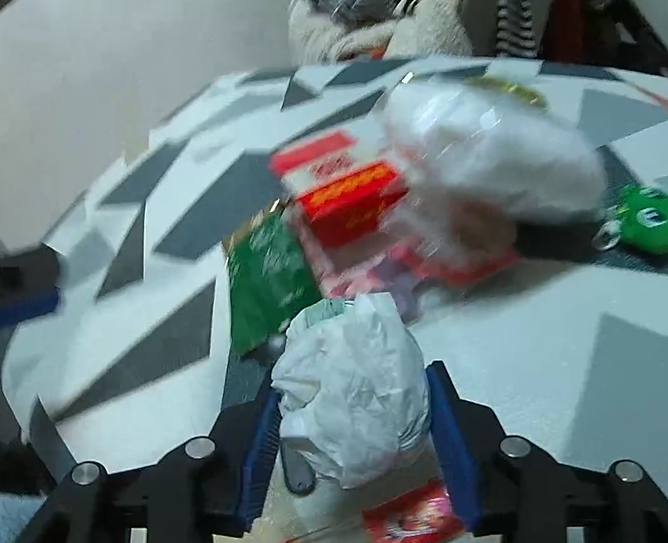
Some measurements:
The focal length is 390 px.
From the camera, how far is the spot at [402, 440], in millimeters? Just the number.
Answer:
102
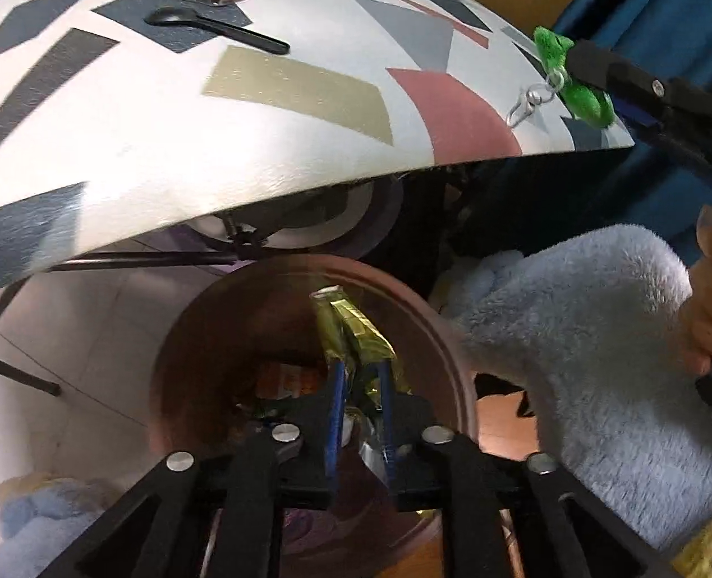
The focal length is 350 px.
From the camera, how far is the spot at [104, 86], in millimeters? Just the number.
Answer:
101
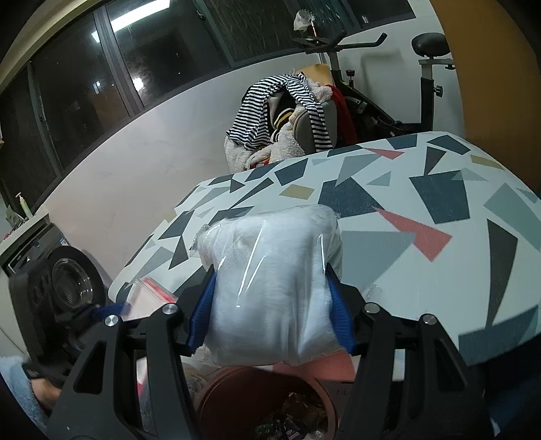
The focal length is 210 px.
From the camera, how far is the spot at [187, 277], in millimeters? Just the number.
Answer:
345
